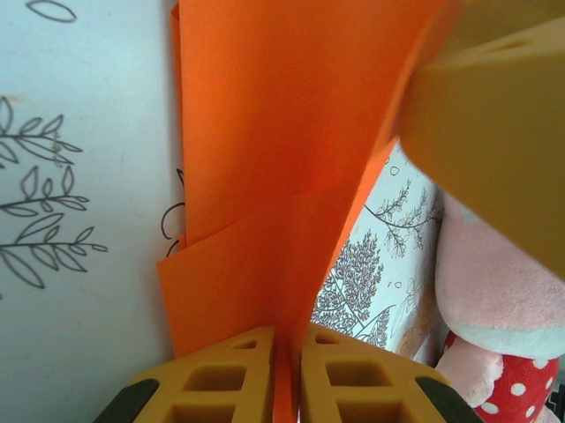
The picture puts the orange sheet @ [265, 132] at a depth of 3 inches.
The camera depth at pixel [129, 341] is 3 inches.
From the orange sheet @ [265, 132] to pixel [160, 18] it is 1 inch.
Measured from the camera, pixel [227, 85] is 3 inches away.
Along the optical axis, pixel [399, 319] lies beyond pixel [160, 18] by 5 inches.
